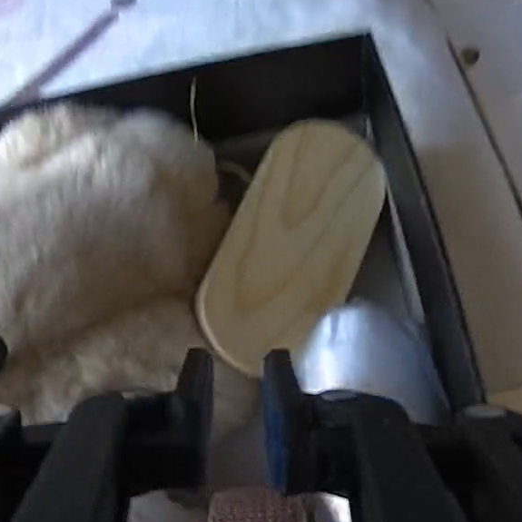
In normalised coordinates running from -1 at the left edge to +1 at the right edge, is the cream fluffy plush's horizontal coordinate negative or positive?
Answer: negative
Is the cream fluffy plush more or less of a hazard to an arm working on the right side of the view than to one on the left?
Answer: less
